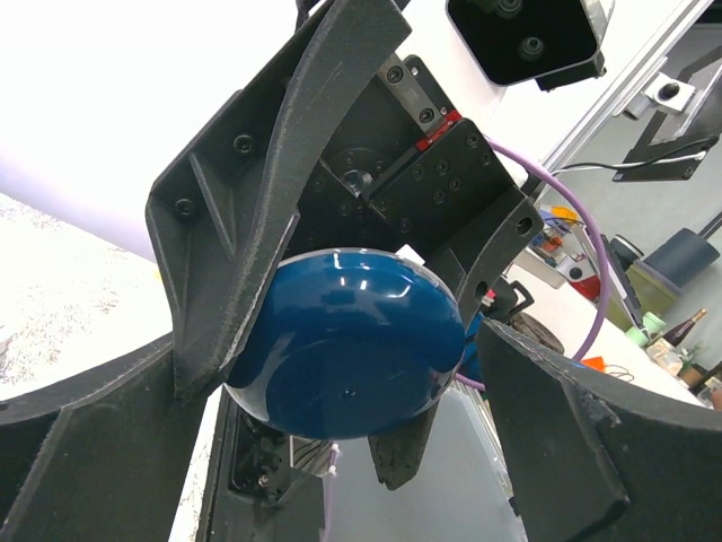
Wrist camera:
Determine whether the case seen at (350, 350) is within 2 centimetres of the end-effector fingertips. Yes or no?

No

